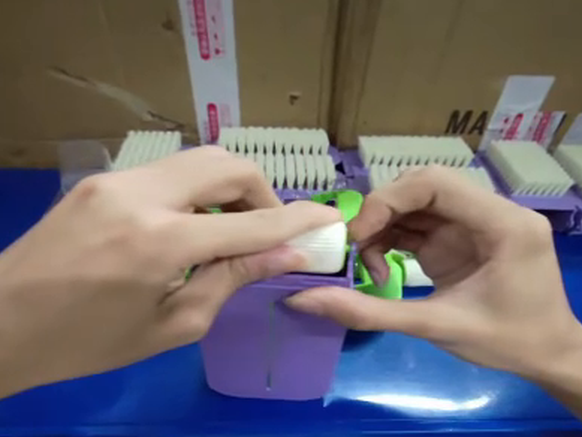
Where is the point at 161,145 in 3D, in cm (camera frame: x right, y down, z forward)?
(-12.3, -8.6, 49.2)

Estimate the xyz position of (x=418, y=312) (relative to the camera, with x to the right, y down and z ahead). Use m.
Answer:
(0.051, 0.049, 0.179)

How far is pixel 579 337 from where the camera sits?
18.5cm

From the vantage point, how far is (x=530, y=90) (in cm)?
51.2

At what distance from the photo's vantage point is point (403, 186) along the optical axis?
0.597ft

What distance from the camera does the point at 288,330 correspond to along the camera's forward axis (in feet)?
0.700

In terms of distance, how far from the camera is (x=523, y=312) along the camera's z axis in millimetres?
177

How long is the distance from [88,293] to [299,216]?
83 mm

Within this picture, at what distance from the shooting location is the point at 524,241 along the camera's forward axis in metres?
0.176

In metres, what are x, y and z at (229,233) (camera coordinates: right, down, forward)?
(-0.020, 0.007, 0.154)

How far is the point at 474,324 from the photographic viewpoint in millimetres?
178

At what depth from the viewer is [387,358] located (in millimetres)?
359

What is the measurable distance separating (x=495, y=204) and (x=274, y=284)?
3.66 inches

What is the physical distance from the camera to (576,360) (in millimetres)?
182
